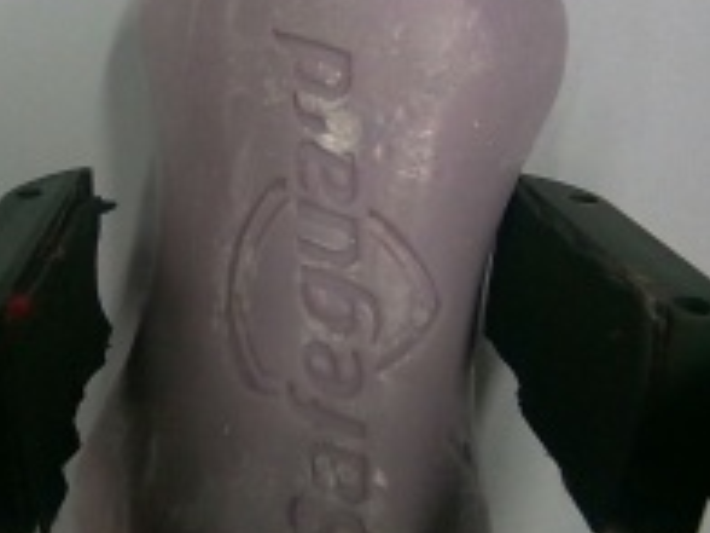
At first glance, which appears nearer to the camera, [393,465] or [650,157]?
[393,465]

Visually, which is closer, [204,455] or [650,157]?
[204,455]

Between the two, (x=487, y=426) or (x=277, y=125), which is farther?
(x=487, y=426)

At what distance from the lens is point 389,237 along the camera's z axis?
2.98 inches

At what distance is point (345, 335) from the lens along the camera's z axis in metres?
0.076

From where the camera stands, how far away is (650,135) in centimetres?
11.8

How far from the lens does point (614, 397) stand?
0.078 meters

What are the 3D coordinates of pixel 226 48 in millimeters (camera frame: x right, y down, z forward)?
(-12, -21, 73)

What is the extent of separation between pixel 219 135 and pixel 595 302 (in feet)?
0.129

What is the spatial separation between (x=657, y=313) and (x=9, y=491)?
6.0cm

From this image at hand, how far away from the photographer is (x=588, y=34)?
0.116 metres

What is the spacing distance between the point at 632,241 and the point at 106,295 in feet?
0.203

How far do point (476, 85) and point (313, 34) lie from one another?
1.6cm

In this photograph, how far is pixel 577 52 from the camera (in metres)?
0.116

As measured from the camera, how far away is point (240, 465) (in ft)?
0.247

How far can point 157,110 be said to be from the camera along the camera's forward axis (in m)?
0.079

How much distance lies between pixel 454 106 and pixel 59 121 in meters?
0.063

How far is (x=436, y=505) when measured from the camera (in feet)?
0.263

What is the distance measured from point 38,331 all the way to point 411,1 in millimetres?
47

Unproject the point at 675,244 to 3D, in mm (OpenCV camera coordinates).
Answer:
(45, -3, 120)

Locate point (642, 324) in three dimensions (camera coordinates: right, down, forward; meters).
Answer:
(0.024, 0.005, 0.073)
